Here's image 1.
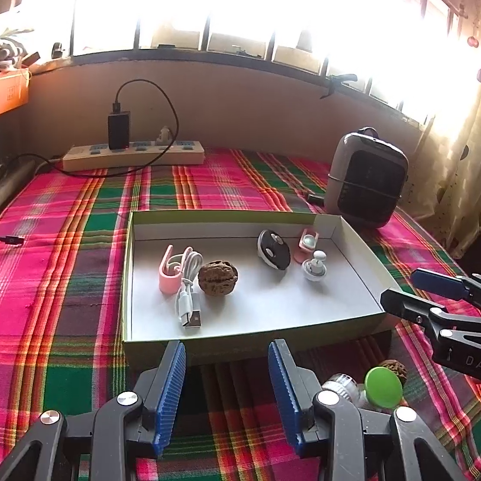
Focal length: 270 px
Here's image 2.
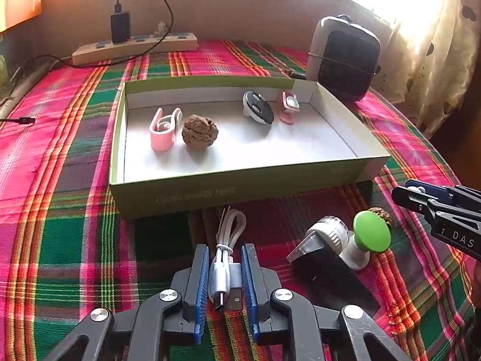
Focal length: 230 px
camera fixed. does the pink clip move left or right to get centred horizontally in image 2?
right

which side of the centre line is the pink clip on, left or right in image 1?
left

